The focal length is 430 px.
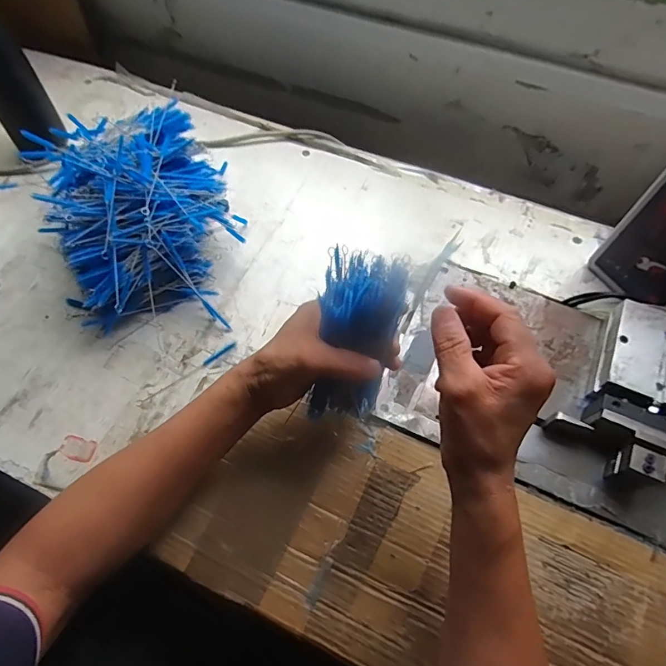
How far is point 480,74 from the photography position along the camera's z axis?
65.8 cm

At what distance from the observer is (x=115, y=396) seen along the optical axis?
1.496 ft

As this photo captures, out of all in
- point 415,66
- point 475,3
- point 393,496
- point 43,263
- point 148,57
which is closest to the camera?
point 393,496

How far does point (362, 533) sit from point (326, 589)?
60mm

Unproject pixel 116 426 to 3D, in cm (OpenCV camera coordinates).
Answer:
(-23.3, 10.2, 44.0)

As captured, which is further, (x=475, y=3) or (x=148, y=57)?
(x=148, y=57)

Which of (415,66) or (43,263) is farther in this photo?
(415,66)

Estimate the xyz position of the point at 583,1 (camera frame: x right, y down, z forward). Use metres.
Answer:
(0.277, -0.367, 0.559)

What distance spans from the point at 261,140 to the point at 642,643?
29.20 inches

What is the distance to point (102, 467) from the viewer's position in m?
0.346

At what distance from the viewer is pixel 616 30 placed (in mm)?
567

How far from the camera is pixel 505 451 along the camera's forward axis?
291 mm

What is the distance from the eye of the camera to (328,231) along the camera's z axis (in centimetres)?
60.3

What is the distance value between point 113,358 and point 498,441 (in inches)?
16.23

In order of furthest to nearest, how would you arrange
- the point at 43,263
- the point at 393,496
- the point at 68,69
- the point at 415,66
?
the point at 68,69
the point at 415,66
the point at 43,263
the point at 393,496

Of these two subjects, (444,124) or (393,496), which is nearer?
(393,496)

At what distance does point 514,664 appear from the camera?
27.6cm

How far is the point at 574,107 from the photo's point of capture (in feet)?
2.104

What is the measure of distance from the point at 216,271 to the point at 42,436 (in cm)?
27.1

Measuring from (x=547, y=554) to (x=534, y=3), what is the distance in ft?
2.018

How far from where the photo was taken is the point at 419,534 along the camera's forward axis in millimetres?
402

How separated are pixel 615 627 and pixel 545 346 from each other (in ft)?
0.911

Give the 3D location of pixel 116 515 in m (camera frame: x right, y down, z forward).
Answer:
(-0.180, 0.152, 0.331)
